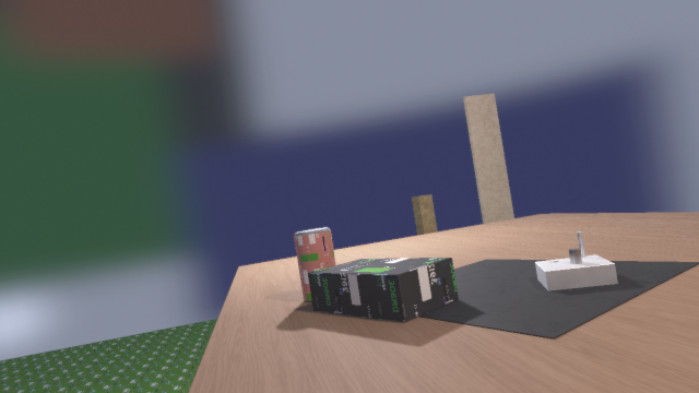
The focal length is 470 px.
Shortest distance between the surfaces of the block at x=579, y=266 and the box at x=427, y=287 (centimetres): 11.9
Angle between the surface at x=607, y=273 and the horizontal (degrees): 90
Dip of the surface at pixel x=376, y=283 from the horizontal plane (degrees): 90
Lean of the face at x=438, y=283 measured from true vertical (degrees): 0
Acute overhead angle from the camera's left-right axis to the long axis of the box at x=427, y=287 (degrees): 49
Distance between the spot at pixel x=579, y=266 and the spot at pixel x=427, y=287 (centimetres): 20.5
